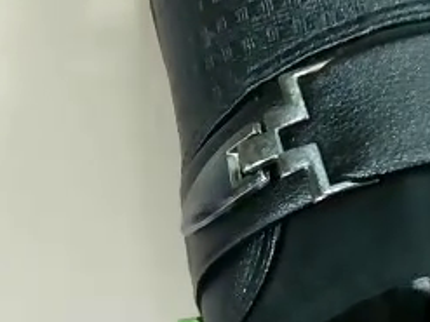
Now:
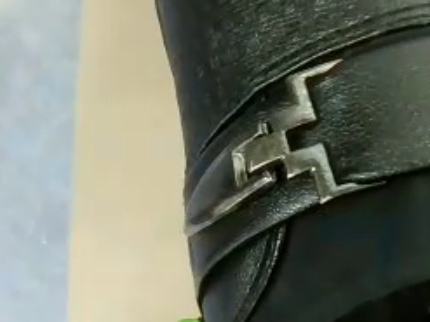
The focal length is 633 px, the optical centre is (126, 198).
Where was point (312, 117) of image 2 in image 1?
moved
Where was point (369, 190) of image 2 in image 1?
on the gripper
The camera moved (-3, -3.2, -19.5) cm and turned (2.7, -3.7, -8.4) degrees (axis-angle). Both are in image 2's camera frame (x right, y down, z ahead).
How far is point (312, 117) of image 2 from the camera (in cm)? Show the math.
Same point in image 1: it moved, so can't triangulate
Depth ≈ 10.1 cm
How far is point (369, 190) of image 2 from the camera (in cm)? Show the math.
Same point in image 1: it moves with the camera, so can't triangulate
Depth ≈ 9.4 cm
